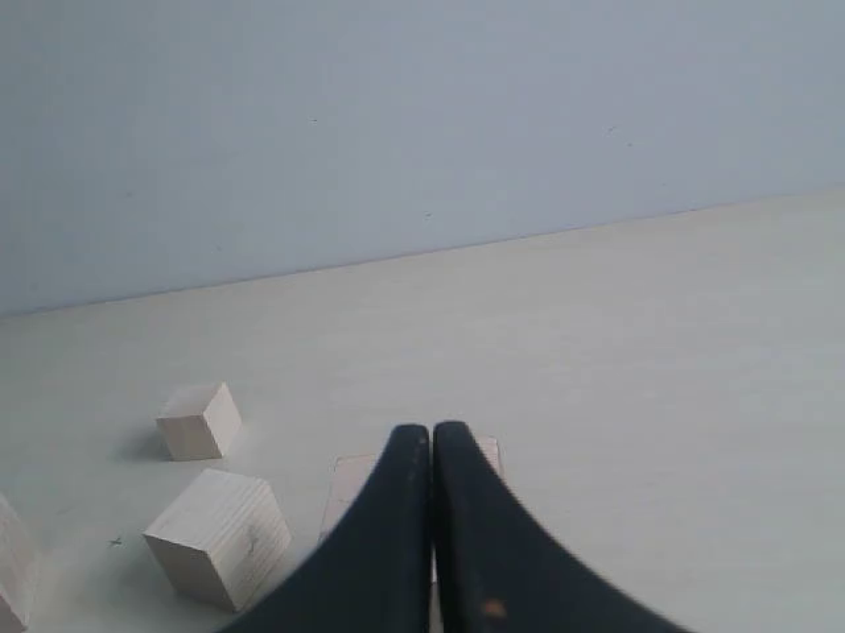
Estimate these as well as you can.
planar gripper move to the small cube at pixel (221, 537):
left: 10.2 cm, down: 16.3 cm
the small cube at pixel (221, 537) range from camera:
33.7 cm
